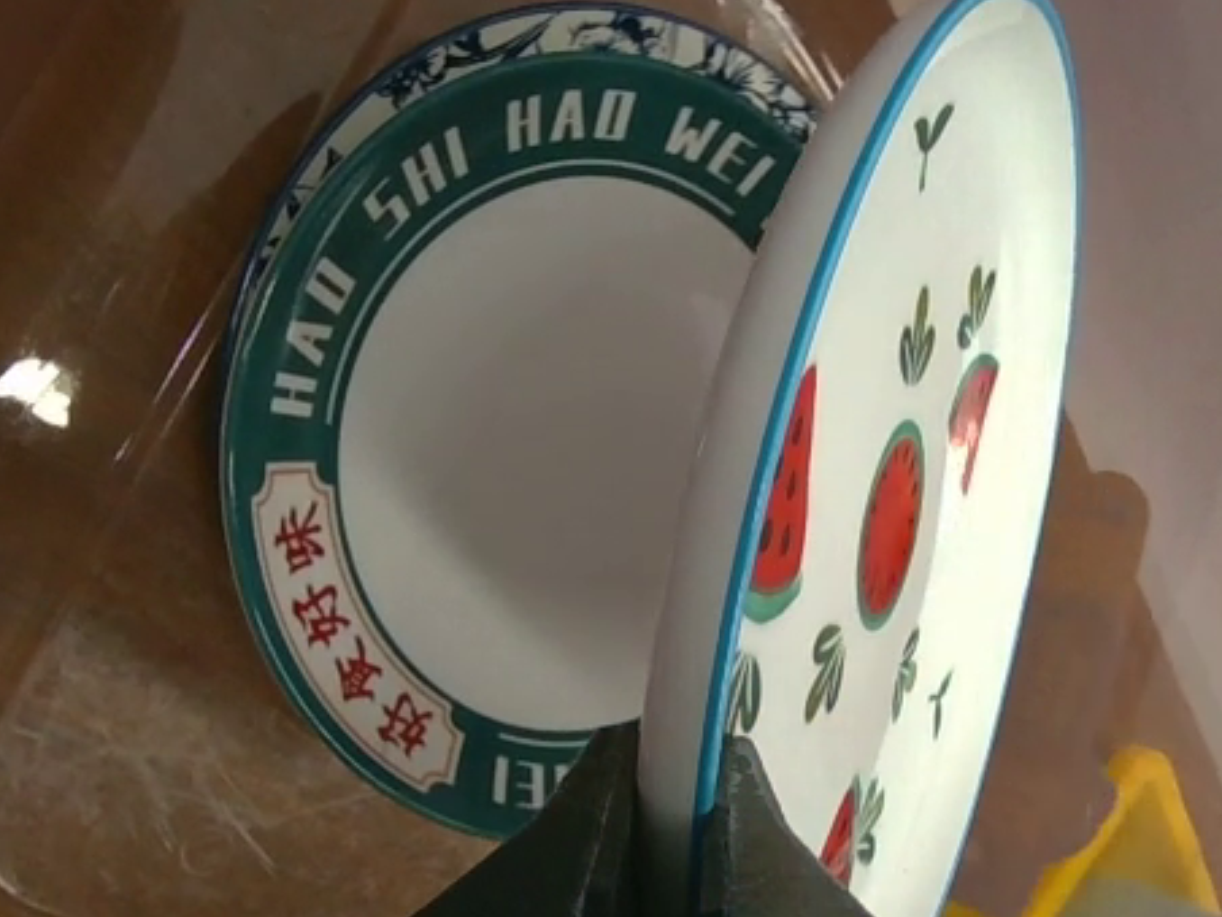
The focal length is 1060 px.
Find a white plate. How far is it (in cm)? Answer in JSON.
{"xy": [506, 258], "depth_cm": 25.4}
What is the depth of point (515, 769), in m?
0.28
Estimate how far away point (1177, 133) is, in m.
0.29
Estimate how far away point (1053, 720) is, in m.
0.32
